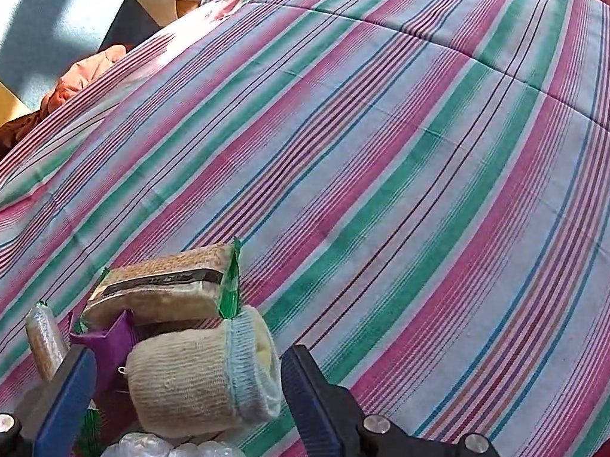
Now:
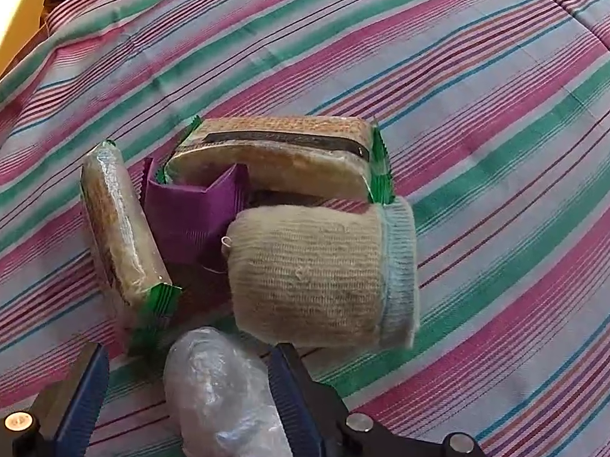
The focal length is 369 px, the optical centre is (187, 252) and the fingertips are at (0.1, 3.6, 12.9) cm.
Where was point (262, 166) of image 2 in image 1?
[141, 307]
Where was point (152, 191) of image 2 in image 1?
[72, 341]
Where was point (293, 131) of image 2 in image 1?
[164, 272]
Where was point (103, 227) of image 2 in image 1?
[44, 373]
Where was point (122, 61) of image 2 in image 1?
[49, 219]
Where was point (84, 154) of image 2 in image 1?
[27, 312]
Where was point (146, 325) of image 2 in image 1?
[88, 440]
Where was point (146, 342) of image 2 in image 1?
[92, 453]
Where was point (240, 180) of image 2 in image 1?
[129, 321]
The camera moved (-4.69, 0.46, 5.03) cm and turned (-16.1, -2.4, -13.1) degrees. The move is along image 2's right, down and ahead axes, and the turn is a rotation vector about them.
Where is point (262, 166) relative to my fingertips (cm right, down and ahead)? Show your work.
Match in image 1: (141, 307)
Lens distortion: small
Without the rotation = (141, 307) rotated by (16.1, 2.4, 13.1) degrees = (157, 193)
Parallax in x = 157 − 262 = -105 px
Pixels from centre = 157 − 187 = -30 px
Depth = (focal length × move right − pixels from centre × move ahead) ÷ parallax = (369 × (-4.69) − (-30) × 5.03) ÷ (-105) = (-1730.61 − (-150.9)) ÷ (-105) = -1579.71 ÷ (-105) = 15.0 cm
Right of the camera = (x − centre x) × depth ÷ focal length = (262 − 187) × 15.0 ÷ 369 = 3.0 cm
Down from the camera = (y − centre y) × depth ÷ focal length = (166 − 252) × 15.0 ÷ 369 = -3.5 cm
Offset = (right, down, depth) − fingertips = (3.0, -3.5, 15.0) − (0.1, 3.6, 12.9) = (2.9, -7.1, 2.1) cm
Would the fingertips close on that exact spot? no
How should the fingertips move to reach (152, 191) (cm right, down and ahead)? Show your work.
Match in image 1: (72, 341)
Lens distortion: too large to triangulate
Estimated depth ≈ 16.4 cm
Right of the camera = (x − centre x) × depth ÷ focal length = (152 − 187) × 16.4 ÷ 369 = -1.6 cm
Down from the camera = (y − centre y) × depth ÷ focal length = (191 − 252) × 16.4 ÷ 369 = -2.7 cm
Offset = (right, down, depth) − fingertips = (-1.6, -2.7, 16.4) − (0.1, 3.6, 12.9) = (-1.7, -6.3, 3.5) cm
Would the fingertips close on that exact spot? no
